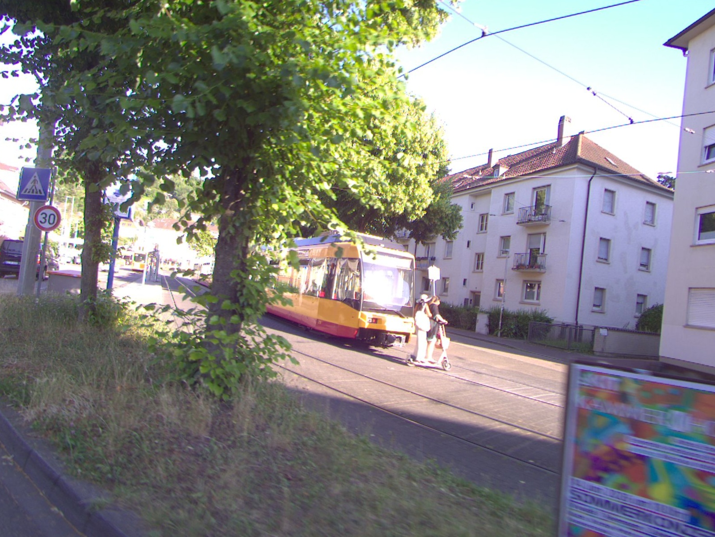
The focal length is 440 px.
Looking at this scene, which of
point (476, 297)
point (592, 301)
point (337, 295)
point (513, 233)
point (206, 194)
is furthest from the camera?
point (476, 297)

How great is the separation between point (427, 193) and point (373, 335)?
28.6ft

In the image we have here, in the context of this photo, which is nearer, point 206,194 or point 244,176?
point 244,176

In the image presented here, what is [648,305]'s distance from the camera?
93.0ft

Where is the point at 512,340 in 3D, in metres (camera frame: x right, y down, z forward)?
(8.13, 3.62, 22.94)

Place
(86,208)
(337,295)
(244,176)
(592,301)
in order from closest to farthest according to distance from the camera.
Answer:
(244,176)
(86,208)
(337,295)
(592,301)

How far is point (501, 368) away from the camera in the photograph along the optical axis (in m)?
12.7

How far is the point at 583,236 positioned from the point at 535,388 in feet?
62.1

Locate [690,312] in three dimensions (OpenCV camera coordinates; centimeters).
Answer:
(1280, 161, 1676)

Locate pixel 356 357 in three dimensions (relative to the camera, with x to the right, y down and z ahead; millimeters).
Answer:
(-30, 2184, 11177)

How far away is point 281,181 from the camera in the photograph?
5.10m

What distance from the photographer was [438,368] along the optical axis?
434 inches

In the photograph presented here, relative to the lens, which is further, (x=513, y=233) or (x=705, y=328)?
(x=513, y=233)

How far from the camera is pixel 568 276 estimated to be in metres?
25.4

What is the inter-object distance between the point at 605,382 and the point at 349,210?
14425 millimetres

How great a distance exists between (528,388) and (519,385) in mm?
199

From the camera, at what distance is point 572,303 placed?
1004 inches

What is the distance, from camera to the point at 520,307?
2825 cm

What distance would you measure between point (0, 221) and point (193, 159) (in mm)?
58370

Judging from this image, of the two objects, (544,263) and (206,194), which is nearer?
(206,194)

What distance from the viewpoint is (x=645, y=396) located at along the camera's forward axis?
33.8 feet

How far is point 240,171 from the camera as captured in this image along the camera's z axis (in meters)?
4.44

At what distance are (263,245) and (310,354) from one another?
20.3 feet
